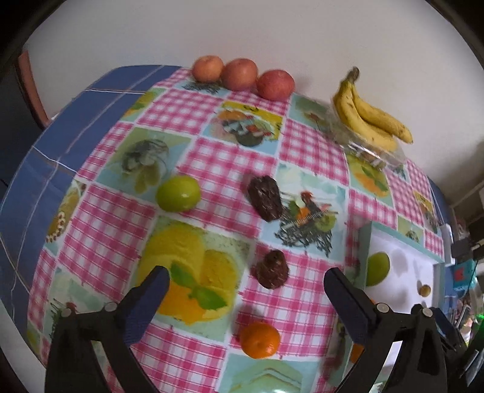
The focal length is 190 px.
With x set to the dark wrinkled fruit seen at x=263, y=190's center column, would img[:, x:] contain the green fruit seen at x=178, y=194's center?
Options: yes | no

no

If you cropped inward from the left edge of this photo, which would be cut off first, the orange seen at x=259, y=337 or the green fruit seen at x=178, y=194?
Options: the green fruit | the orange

the green fruit

